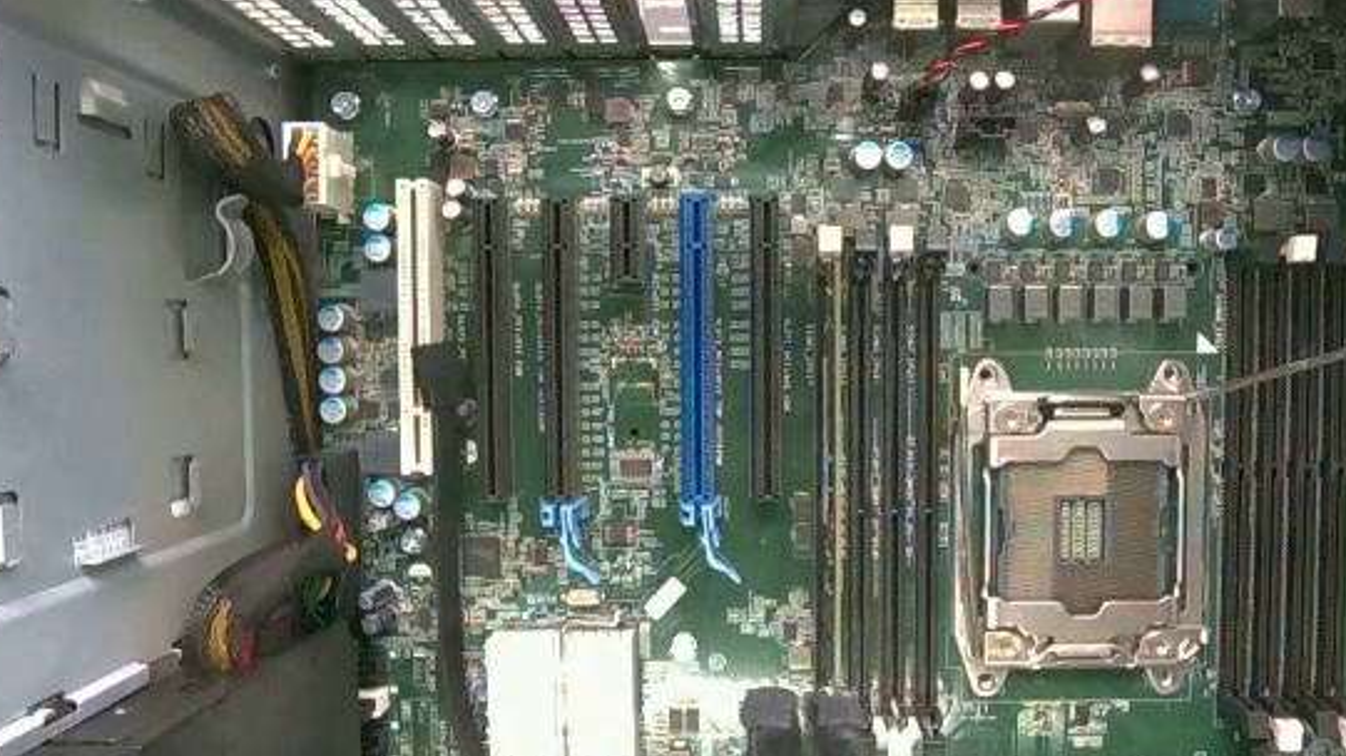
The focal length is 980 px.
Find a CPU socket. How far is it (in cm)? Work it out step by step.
Pixel: (1078, 530)
Edges: (1079, 394), (1079, 667)
Size in the image = 667 - 394 = 273 px
True size ≈ 8.4 cm
Depth = focal length * true size / size in the image = 980 * 8.4 / 273 = 30.2 cm
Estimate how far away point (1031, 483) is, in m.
0.298
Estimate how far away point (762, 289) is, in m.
0.292
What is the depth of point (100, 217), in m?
0.212
